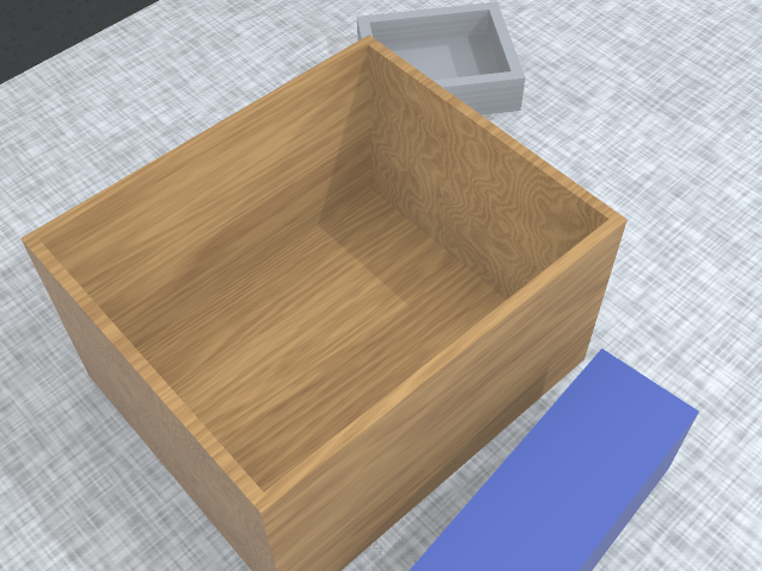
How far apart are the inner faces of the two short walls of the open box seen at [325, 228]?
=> around 14.1 centimetres
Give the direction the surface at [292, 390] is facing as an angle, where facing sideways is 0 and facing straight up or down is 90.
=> around 90 degrees
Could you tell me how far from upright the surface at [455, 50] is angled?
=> around 90 degrees
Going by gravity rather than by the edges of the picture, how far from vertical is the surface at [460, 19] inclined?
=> around 1 degree
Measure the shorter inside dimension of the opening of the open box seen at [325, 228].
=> around 11.7 centimetres
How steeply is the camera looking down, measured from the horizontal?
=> around 53 degrees
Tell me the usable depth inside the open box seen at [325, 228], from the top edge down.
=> around 8.1 centimetres
